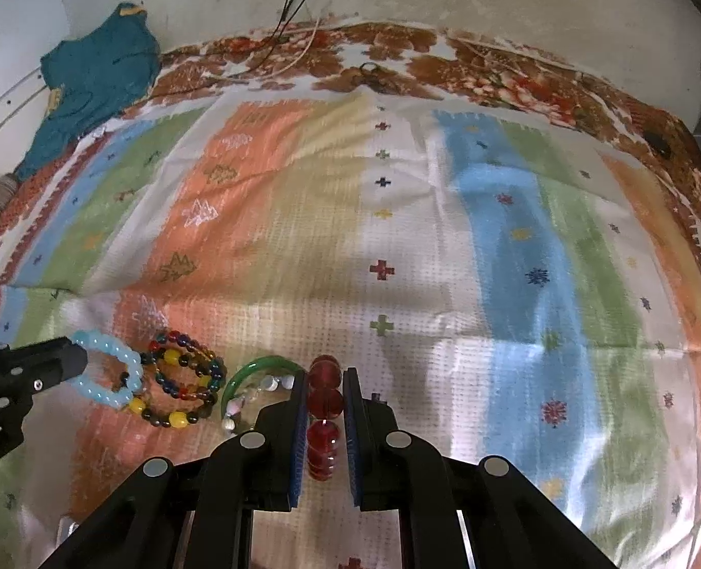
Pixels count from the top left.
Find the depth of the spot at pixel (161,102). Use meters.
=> 0.512 m.
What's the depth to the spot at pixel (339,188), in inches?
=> 12.5 in.
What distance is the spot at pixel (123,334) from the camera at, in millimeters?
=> 224 mm.
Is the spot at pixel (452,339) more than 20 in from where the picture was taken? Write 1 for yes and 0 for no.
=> 0
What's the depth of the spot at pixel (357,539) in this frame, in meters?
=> 0.146 m.
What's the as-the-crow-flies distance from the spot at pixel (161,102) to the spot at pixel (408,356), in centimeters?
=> 70.1 cm.
